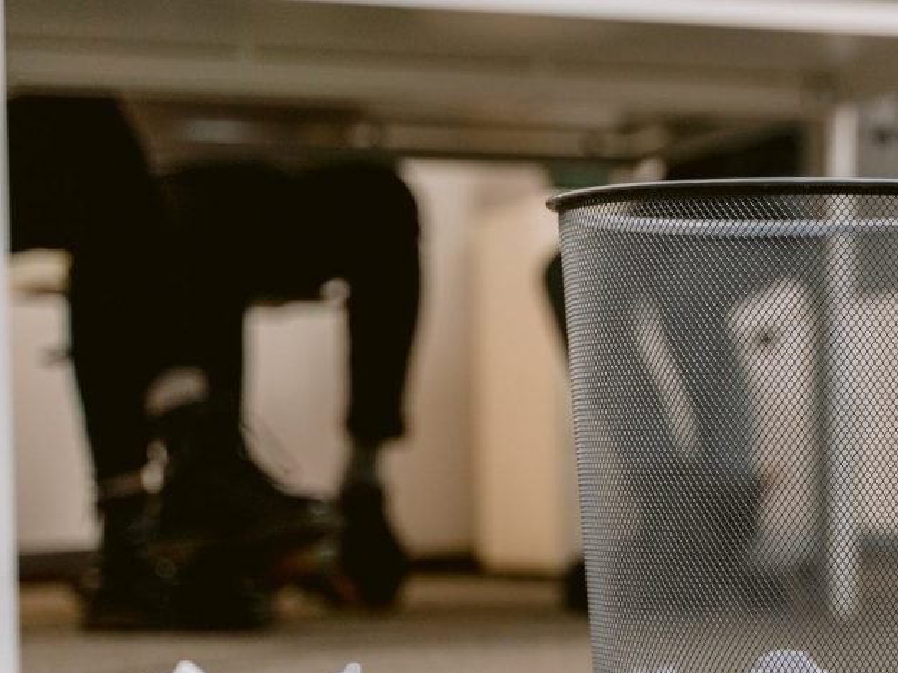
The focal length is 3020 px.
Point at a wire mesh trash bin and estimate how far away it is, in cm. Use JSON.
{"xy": [815, 507], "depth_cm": 157.0}
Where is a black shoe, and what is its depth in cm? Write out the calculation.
Pixel: (227, 502)
Opposite edges: (160, 433), (294, 565)
Apparent size = √((294 - 160)² + (565 - 433)²) = 188 px
Physical size ≈ 17.3 cm
Depth = focal length × physical size / apparent size = 3020 × 17.3 / 188 = 277.9 cm
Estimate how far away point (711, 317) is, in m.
1.591
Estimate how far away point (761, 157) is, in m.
3.148
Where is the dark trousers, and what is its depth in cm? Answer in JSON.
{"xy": [180, 260], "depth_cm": 290.7}
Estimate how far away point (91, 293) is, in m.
2.851
